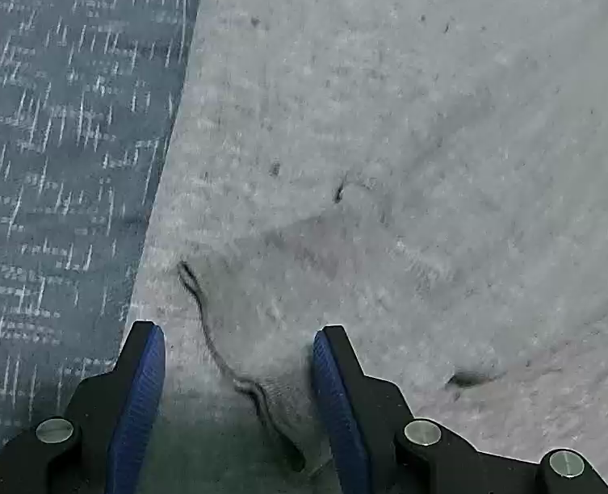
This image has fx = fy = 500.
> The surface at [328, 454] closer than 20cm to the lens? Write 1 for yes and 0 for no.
1
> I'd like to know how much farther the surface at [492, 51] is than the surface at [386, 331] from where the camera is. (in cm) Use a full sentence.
The additional distance from the camera to the surface at [492, 51], beyond the surface at [386, 331], is 9.1cm.
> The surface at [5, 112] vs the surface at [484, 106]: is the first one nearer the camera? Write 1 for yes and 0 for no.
1
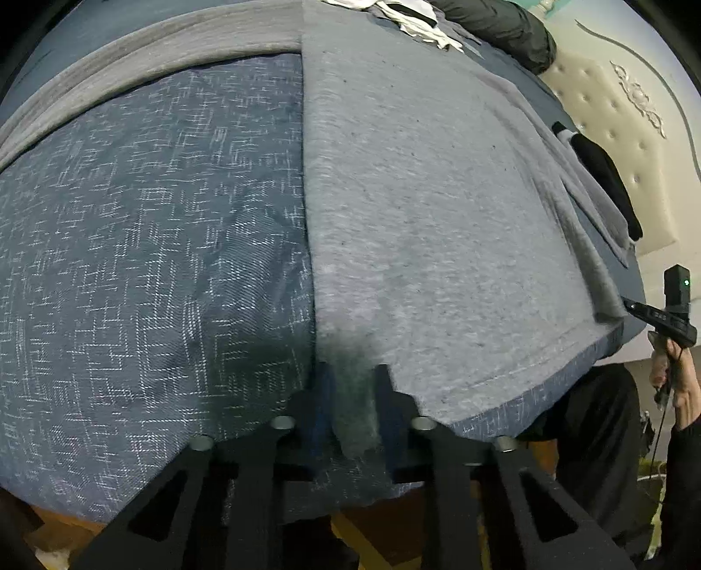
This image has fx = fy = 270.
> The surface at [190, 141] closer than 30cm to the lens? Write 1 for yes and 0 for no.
1
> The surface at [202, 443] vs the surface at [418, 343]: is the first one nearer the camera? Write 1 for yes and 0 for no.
1
